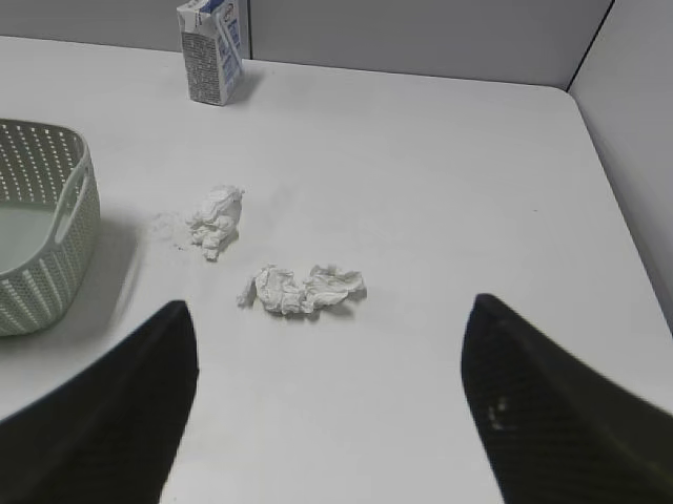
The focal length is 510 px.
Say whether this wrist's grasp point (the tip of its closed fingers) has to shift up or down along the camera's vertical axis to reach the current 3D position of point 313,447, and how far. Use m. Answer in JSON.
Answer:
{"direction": "down", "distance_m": 0.114}

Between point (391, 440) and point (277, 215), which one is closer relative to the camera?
point (391, 440)

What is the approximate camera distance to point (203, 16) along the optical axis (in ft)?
1.602

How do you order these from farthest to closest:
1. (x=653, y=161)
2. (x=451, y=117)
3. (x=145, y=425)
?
1. (x=451, y=117)
2. (x=653, y=161)
3. (x=145, y=425)

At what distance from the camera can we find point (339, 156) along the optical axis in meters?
0.521

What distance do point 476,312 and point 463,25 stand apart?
54.4 centimetres

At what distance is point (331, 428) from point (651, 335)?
264 mm

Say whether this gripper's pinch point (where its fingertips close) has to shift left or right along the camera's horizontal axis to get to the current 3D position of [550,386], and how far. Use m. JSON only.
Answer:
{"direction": "right", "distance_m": 0.034}

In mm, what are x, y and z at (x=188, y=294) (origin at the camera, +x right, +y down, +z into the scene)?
(-117, 48, 403)

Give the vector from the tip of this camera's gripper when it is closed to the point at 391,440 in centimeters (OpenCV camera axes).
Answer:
(3.6, 11.2, 22.1)

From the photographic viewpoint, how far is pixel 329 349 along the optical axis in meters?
0.381

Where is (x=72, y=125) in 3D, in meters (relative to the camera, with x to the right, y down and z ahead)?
(-0.268, -0.108, 0.522)

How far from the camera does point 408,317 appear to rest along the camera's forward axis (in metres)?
0.403

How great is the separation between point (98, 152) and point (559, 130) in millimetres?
483

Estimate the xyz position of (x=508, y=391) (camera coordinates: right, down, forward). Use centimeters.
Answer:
(3.2, 3.0, 9.7)

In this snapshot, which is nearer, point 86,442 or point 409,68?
point 86,442

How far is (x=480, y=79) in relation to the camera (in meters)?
0.630

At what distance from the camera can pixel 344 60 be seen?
2.036 ft

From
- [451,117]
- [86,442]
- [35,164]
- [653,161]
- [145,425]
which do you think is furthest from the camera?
[451,117]

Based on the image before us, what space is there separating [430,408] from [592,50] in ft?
1.505

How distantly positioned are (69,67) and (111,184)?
8.06 inches

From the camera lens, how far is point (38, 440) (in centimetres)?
6.8

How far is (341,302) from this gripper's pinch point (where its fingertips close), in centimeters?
28.9

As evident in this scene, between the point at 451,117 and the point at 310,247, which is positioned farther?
the point at 451,117

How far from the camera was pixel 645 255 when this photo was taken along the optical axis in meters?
0.487

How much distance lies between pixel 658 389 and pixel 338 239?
0.268 m

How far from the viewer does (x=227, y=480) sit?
1.048 feet
